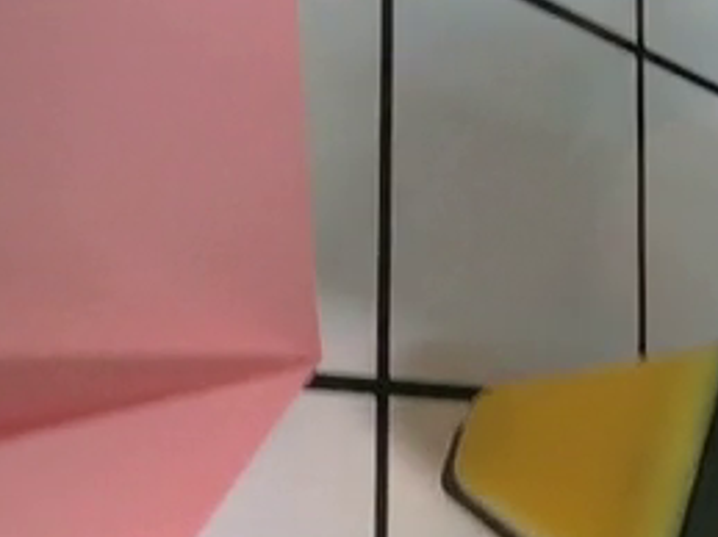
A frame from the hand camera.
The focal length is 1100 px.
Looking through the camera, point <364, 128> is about 23.5 cm away.
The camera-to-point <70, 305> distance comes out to 18.2 cm.
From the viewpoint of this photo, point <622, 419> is 14.2 cm away.
